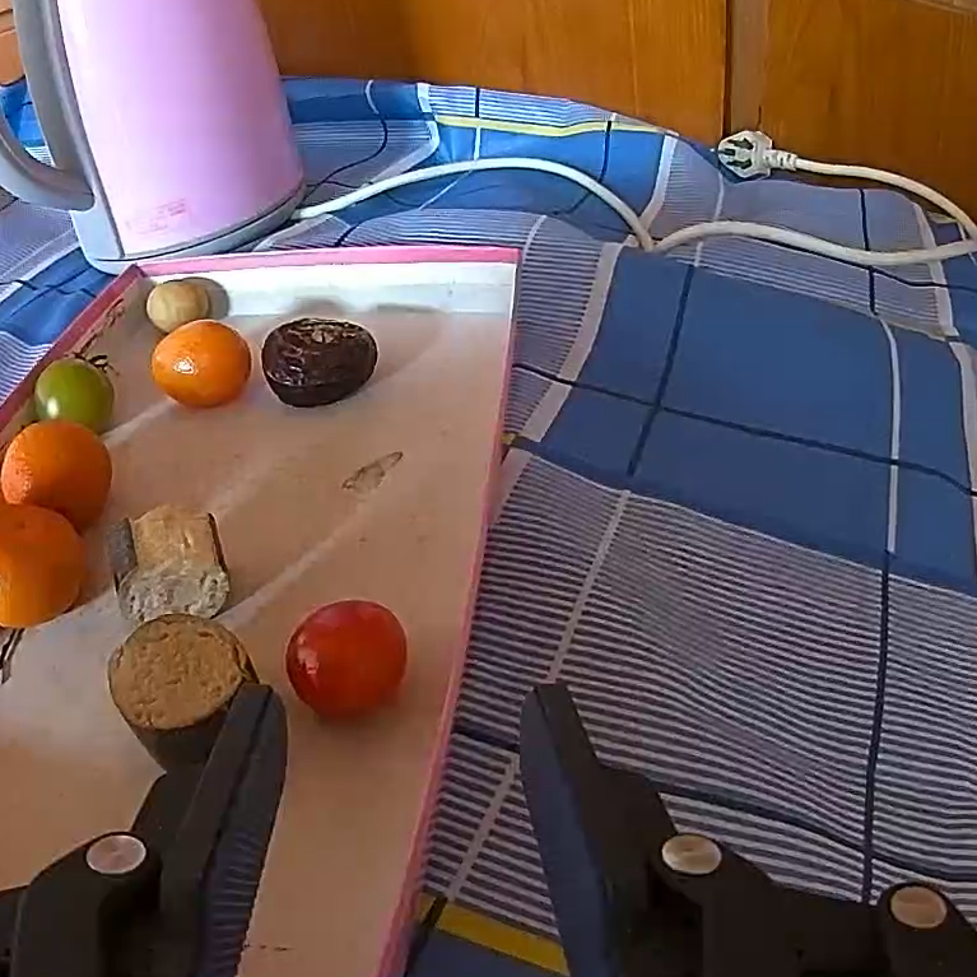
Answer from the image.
teleop here, will the red tomato fit between the pads at 73 millimeters open?
Yes
Do you know how wide the dark cut fruit at (315, 362) is in millimeters? No need to be exact.
Roughly 43 millimeters
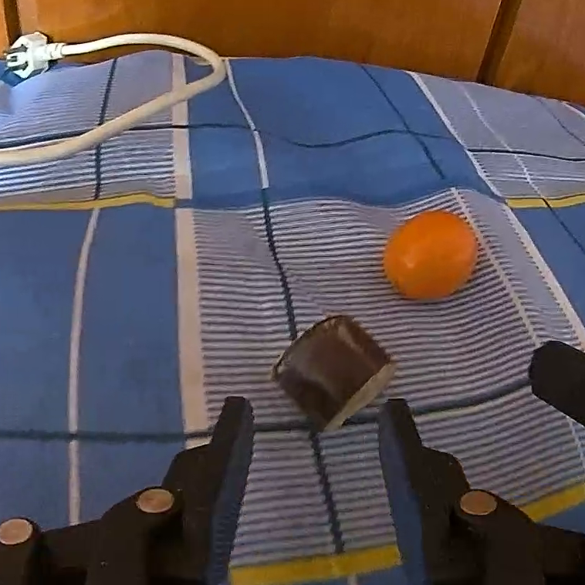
teleop here, will the orange fit between the pads at 20 millimeters open?
No
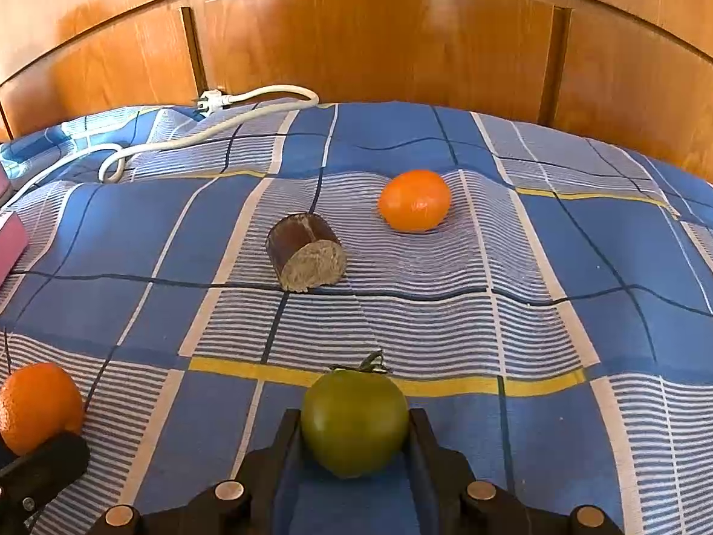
teleop here, will the green fruit at (353, 413) fit between the pads at 14 millimeters open?
No
